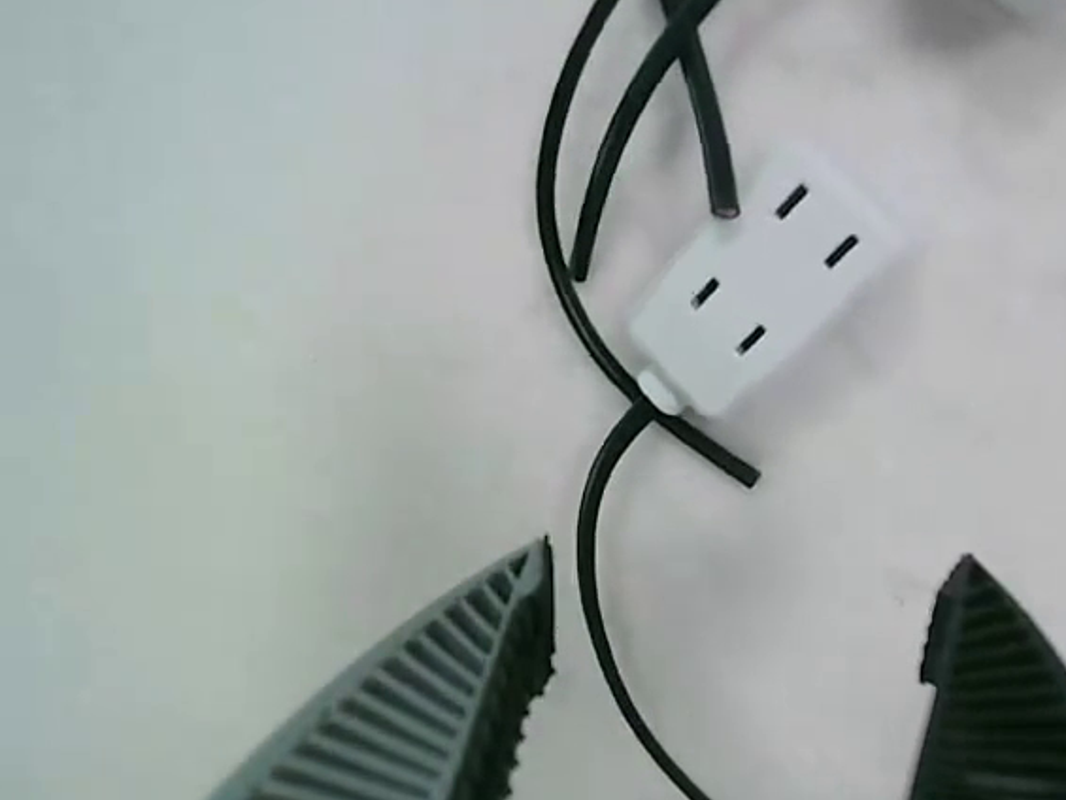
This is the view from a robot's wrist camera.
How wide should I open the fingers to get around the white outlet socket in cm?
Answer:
3.0
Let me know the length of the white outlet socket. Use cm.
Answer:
5.2
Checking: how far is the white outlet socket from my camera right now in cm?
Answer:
16.0
